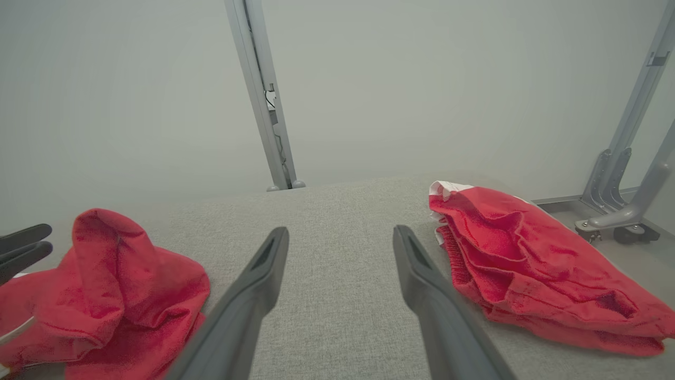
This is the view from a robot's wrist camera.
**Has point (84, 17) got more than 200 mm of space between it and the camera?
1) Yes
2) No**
1)

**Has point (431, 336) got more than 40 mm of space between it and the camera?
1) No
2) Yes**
2)

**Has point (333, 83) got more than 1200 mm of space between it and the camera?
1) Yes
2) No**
2)

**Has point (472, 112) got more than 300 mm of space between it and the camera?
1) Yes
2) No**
1)

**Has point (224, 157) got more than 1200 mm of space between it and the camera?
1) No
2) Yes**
1)

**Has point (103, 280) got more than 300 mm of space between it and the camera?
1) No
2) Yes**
1)

